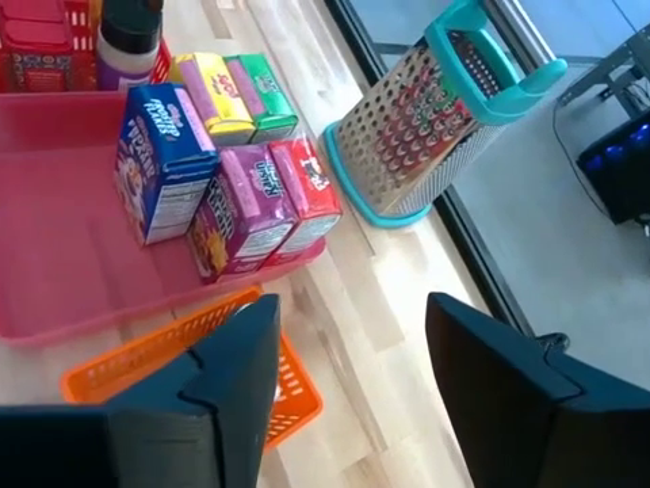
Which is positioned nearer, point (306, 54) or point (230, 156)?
point (230, 156)

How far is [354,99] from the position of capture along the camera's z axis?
60.3 cm

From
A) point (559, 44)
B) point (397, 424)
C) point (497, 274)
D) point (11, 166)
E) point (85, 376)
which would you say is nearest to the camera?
point (85, 376)

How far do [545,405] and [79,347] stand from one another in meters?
0.354

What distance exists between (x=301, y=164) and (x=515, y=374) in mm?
290

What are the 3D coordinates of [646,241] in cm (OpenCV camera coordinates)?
(188.0, -1.2, 256.8)

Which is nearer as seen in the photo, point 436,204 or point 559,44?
point 436,204

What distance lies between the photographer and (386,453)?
0.410 metres

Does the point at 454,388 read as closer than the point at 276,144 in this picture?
Yes

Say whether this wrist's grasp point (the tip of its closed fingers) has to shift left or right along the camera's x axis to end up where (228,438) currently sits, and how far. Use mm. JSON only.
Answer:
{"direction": "left", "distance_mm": 24}

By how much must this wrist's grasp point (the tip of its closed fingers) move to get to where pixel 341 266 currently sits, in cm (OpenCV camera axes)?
(0.8, 0.6, 36.8)

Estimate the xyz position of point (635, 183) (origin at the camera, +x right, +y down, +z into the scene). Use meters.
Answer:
(1.676, -0.325, 2.368)

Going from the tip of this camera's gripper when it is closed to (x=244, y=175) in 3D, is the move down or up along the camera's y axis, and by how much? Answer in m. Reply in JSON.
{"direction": "up", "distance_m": 0.066}

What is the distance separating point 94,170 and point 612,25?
4.552 metres

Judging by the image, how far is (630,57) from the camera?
7.987 feet

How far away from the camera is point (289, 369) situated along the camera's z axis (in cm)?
35.5

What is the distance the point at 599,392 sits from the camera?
61 mm

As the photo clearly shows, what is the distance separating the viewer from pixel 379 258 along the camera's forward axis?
1.657 ft

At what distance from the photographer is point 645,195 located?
234.4 cm

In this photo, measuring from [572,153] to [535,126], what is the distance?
11.55 inches

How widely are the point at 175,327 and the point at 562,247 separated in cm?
226.1

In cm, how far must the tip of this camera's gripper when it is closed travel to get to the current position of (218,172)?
23.9

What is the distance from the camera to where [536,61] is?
14.18 inches

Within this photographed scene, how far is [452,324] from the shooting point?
91 mm

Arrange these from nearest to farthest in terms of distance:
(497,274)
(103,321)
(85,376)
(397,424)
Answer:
(85,376) → (103,321) → (397,424) → (497,274)

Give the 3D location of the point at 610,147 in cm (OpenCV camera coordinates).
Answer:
(159.3, -54.1, 245.3)

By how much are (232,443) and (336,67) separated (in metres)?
0.614
